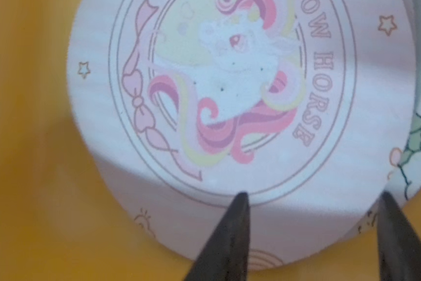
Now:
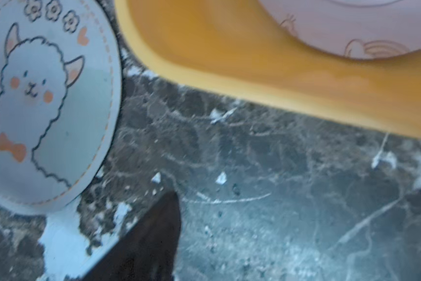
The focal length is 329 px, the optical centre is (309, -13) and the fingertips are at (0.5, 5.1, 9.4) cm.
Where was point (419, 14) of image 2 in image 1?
[294, 220]
